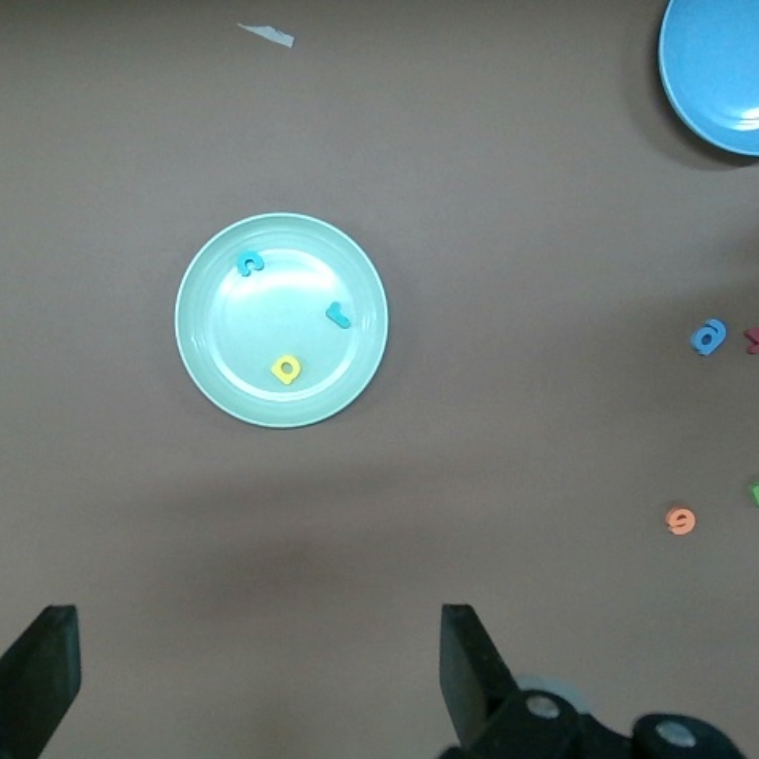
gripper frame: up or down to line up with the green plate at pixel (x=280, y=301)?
up
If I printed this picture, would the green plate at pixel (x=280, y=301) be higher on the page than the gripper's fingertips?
yes
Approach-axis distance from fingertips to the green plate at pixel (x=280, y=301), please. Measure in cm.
43.0
